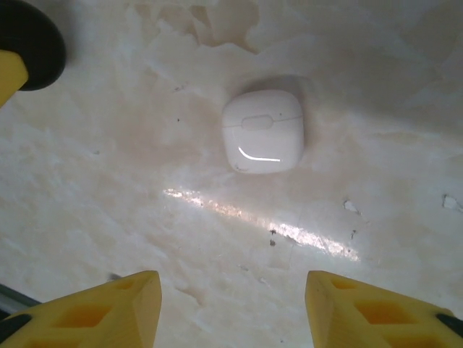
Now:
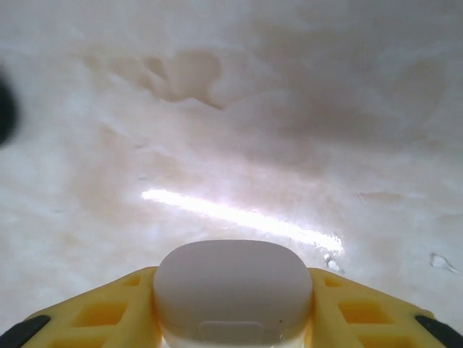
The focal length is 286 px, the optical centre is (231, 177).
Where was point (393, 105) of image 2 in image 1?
[413, 48]
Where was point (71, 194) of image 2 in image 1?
[111, 136]
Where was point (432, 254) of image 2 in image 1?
[444, 195]
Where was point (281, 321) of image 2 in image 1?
moved
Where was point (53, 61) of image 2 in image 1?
[109, 9]
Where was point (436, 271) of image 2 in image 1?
[447, 212]
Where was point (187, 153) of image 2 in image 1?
[222, 95]
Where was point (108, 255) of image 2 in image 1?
[139, 196]
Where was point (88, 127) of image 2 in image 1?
[133, 70]
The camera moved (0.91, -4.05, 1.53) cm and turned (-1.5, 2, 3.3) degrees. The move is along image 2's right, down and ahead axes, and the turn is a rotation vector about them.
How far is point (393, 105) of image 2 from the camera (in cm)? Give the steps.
Match in image 1: (413, 48)
Lens distortion: small
Corrected for the turn = (413, 48) rotated by (1.5, -2, -3.3) degrees = (394, 32)
Disparity in y = 32 - 105 = -73 px
Pixels from centre = 32 - 177 = -145 px
Depth = (focal length × move down - pixels from centre × move ahead) / disparity = (286 × (-4.05) - (-145) × 1.53) / (-73) = (-1158.3 - (-221.85)) / (-73) = -936.45 / (-73) = 12.8 cm
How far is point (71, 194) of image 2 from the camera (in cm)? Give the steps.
Match in image 1: (111, 136)
Lens distortion: small
Corrected for the turn = (111, 136) rotated by (1.5, -2, -3.3) degrees = (96, 135)
Disparity in y = 135 - 194 = -59 px
Pixels from centre = 135 - 177 = -42 px
Depth = (focal length × move down - pixels from centre × move ahead) / disparity = (286 × (-4.05) - (-42) × 1.53) / (-59) = (-1158.3 - (-64.26)) / (-59) = -1094.04 / (-59) = 18.5 cm
